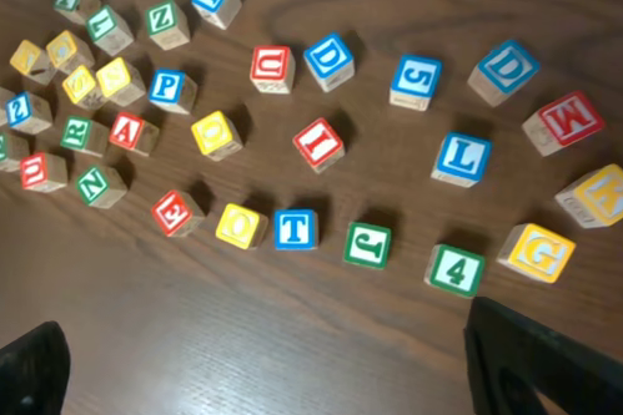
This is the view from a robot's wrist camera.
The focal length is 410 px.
For the cube at column 413, row 85, the width is 1.2 inches.
